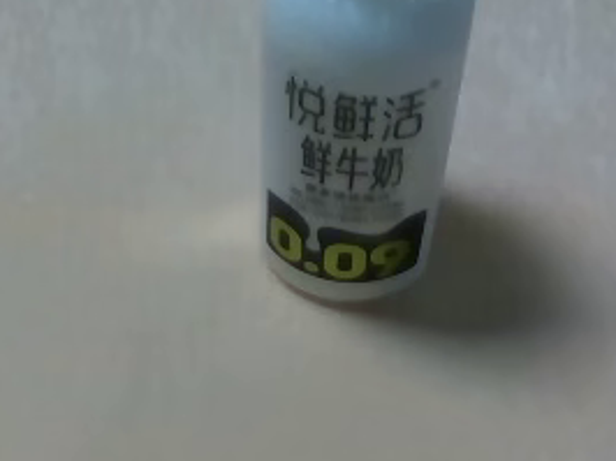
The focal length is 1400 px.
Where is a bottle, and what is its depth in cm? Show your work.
Location: (371, 84)
Endpoints: (263, 31), (466, 48)
Size in pixels = √((466 - 263)² + (48 - 31)²) = 204 px
True size ≈ 4.8 cm
Depth = focal length × true size / size in pixels = 1400 × 4.8 / 204 = 32.9 cm
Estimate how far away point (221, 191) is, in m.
0.43
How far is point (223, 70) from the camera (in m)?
0.46
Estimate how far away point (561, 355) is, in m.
0.39
